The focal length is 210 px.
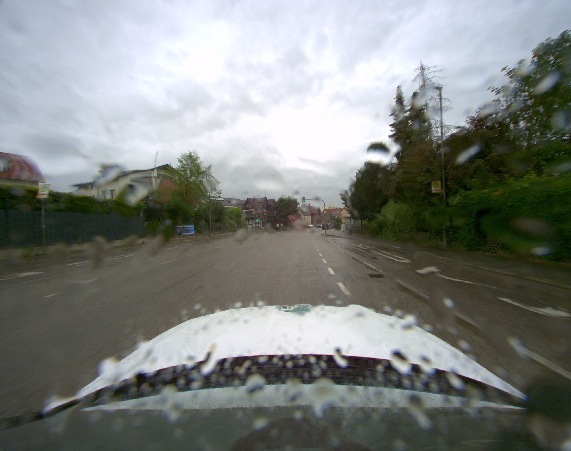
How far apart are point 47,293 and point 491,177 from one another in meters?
15.5

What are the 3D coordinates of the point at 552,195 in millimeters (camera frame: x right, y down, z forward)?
(7579, -814, 6147)

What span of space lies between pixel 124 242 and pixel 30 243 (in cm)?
506

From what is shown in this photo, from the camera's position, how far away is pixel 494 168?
32.5 feet

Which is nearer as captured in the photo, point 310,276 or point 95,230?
point 310,276

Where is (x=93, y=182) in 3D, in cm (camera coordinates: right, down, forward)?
(-2774, -580, 3021)

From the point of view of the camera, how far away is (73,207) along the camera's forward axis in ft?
37.8

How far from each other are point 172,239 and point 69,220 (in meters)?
8.58

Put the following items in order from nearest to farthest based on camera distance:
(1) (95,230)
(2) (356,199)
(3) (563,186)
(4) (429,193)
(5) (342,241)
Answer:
(3) (563,186), (4) (429,193), (1) (95,230), (5) (342,241), (2) (356,199)

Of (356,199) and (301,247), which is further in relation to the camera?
(356,199)

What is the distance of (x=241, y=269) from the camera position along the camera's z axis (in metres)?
7.53

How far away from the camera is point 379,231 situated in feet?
68.4

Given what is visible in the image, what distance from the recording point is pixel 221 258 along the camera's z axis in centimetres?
1011

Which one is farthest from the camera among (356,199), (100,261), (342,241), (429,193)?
(356,199)

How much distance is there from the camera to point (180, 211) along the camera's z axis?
22.6 meters

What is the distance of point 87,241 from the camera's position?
12.1 metres

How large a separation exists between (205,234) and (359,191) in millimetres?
17538

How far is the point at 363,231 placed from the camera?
2803 centimetres

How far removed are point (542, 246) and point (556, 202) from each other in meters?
1.58

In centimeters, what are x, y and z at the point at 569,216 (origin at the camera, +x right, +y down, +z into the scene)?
(758, -21, 578)

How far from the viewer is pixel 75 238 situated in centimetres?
1146

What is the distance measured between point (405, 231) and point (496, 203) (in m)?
7.22
